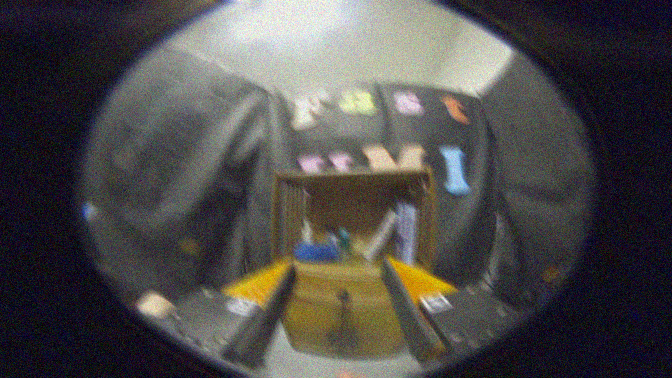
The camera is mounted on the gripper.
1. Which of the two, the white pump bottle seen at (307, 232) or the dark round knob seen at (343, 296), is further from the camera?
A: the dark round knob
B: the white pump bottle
B
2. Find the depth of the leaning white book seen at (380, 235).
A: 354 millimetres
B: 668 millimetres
B
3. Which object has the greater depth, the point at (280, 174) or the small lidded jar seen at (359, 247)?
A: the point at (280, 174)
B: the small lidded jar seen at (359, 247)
B
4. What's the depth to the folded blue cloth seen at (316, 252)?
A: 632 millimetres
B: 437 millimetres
A
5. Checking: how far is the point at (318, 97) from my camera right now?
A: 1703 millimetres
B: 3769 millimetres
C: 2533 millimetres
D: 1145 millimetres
D
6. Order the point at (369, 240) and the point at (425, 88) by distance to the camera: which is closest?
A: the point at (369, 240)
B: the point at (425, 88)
A
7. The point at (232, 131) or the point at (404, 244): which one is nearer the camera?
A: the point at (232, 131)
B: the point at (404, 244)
B
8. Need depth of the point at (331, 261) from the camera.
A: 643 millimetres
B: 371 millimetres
A
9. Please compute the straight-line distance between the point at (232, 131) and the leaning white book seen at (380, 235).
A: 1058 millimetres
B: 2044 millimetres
A
